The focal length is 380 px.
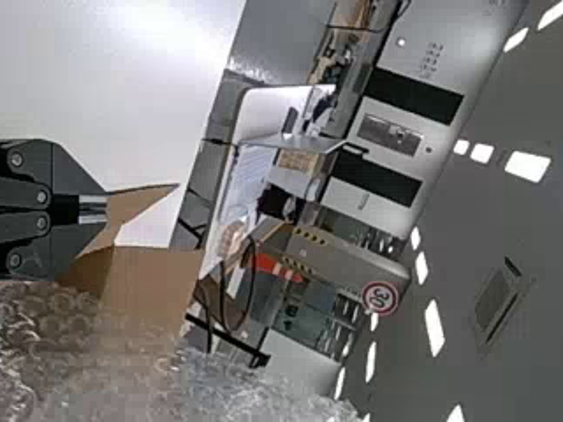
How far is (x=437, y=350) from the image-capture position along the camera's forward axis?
4892 millimetres

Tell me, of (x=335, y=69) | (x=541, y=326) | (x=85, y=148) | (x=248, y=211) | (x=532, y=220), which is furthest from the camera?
(x=335, y=69)

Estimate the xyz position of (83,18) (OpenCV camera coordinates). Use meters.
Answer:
(-0.157, -0.153, 0.289)

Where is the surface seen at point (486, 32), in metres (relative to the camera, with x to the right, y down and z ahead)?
(4.718, -4.138, 8.999)

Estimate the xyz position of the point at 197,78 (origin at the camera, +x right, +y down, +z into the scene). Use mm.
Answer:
(-106, -168, 473)

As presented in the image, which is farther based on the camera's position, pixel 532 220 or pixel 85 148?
pixel 532 220

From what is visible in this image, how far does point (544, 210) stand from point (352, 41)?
3196mm

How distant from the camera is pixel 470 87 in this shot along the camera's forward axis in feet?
30.753

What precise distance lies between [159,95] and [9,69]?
17.6 centimetres

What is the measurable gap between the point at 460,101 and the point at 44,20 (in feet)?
34.880

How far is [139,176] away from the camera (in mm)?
445

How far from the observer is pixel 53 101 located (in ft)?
0.956

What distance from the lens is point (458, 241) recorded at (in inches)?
236.12

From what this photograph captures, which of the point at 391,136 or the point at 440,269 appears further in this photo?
the point at 391,136

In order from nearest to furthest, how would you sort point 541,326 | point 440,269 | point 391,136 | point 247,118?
point 247,118 → point 541,326 → point 440,269 → point 391,136

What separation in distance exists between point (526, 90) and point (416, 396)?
15.861ft

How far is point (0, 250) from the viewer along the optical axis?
0.134m

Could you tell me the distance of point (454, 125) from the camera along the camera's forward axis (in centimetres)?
968.0

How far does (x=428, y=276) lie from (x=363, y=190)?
4308 millimetres

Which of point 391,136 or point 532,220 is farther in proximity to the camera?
point 391,136

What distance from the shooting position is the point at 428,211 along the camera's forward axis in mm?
9366

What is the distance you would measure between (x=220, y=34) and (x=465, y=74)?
10398mm

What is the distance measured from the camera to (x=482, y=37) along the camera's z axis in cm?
904.8
